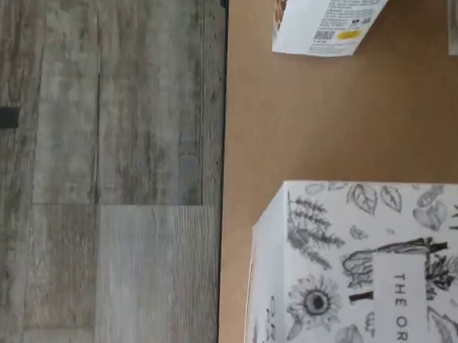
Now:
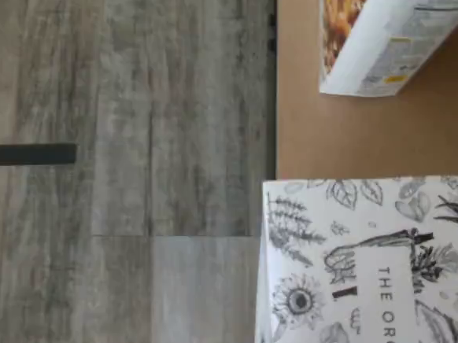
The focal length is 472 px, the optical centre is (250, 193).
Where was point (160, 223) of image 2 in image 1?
[108, 191]
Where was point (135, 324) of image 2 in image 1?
[80, 296]
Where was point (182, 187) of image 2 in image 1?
[132, 154]
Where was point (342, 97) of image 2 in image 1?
[296, 56]
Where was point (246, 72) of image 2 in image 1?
[202, 33]
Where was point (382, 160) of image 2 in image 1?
[336, 123]
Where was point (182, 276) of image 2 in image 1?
[131, 246]
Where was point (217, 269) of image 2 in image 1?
[168, 239]
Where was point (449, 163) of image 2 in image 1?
[406, 127]
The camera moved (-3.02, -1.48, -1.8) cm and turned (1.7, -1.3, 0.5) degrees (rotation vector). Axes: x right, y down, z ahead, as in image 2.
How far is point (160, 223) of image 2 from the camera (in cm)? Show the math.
Same point in image 1: (108, 191)
Lens distortion: small
Corrected for the turn = (108, 191) rotated by (-1.7, 1.3, -0.5) degrees = (120, 206)
Shift in x = 120 - 160 = -40 px
Pixels from centre = 120 - 250 = -130 px
Depth = (focal length * move right - pixels from centre * move ahead) / shift = (472 * (-3.02) - (-130) * (-1.8)) / (-40) = (-1425.44 - 234) / (-40) = -1659.44 / (-40) = 41.5 cm
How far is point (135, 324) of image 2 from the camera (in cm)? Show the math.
Same point in image 1: (80, 296)
Lens distortion: small
Corrected for the turn = (80, 296) rotated by (-1.7, 1.3, -0.5) degrees = (92, 311)
Shift in x = 92 - 135 = -43 px
Pixels from centre = 92 - 250 = -158 px
Depth = (focal length * move right - pixels from centre * move ahead) / shift = (472 * (-3.02) - (-158) * (-1.8)) / (-43) = (-1425.44 - 284.4) / (-43) = -1709.84 / (-43) = 39.8 cm
